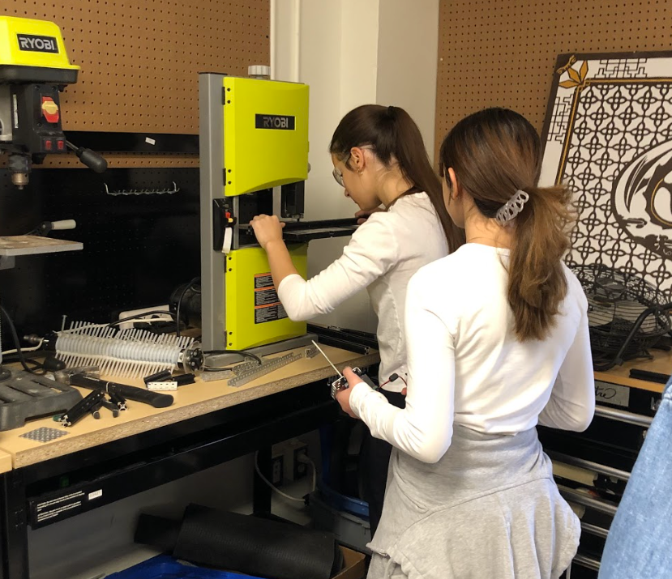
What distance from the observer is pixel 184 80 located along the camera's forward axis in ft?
7.54

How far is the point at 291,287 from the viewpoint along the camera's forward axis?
1.83 m

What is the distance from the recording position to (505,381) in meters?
1.36

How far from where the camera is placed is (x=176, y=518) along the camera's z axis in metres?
2.52

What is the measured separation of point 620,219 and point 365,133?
1.11m

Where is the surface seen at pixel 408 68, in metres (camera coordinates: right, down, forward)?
(0.28, -0.85, 2.83)

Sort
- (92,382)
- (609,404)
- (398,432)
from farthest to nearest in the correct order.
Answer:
(609,404) > (92,382) > (398,432)

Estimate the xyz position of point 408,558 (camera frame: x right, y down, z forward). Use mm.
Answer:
(139, 519, 1406)

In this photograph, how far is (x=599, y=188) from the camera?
8.33 feet

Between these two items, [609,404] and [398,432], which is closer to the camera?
[398,432]

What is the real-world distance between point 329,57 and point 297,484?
166cm

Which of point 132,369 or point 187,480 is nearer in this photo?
point 132,369

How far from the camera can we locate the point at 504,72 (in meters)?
2.81

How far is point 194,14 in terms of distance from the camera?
7.52 ft

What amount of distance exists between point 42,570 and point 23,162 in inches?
49.6

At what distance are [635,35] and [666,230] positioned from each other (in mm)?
685

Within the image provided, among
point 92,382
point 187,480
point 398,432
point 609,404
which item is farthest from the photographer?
point 187,480

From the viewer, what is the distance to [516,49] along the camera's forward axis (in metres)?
2.77

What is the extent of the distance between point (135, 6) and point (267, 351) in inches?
42.4

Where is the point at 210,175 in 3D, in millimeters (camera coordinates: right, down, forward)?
(-312, -284, 1829)

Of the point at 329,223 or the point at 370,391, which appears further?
the point at 329,223

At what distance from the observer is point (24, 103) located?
5.16ft

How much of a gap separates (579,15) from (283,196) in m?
1.35
